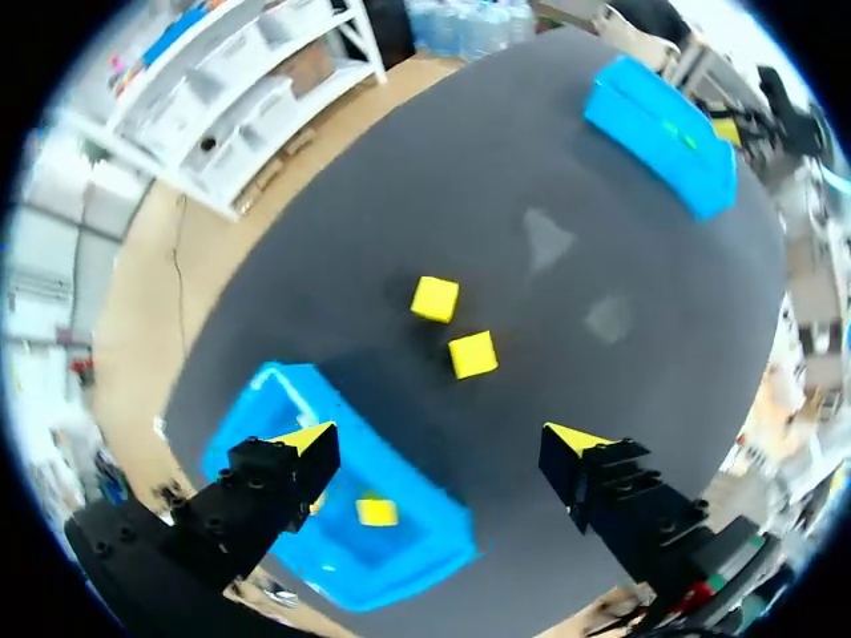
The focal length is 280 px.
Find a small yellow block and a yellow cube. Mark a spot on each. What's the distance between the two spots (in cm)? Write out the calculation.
Small yellow block: at (376, 512), depth ≈ 20.3 cm
Yellow cube: at (474, 358), depth ≈ 22.0 cm
Offset across the image ≈ 16.2 cm
Depth offset = 22.0 - 20.3 = 1.7 cm
Total distance = √(offset across the image² + depth offset²) = √(16.2² + 1.7²) = 16.3 cm
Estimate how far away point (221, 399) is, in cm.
26.0
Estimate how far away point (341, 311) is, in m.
0.260
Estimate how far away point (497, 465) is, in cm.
23.6
